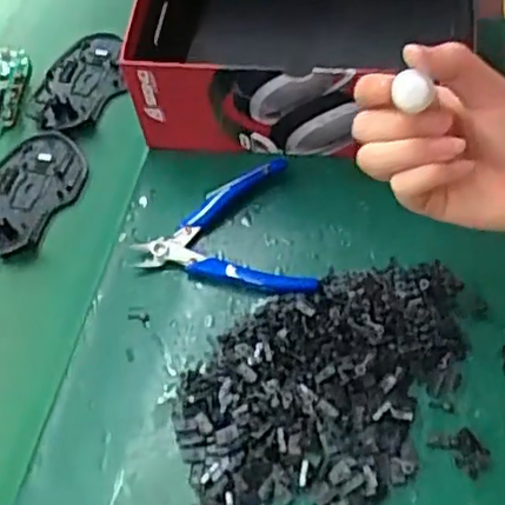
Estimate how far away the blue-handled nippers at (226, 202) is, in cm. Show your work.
Opposite edges: (133, 246), (319, 288)
True span ≈ 13.1 cm
Apparent span = √((319 − 133)² + (288 − 246)²) = 191 px
Focal length ≈ 740 px
Distance = focal length × true span / apparent span = 740 × 13.1 / 191 = 50.8 cm
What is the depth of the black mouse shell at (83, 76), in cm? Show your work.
Opposite edges: (122, 40), (37, 126)
True span ≈ 10.3 cm
Apparent span = √((122 − 37)² + (126 − 40)²) = 121 px
Distance = focal length × true span / apparent span = 740 × 10.3 / 121 = 63.0 cm
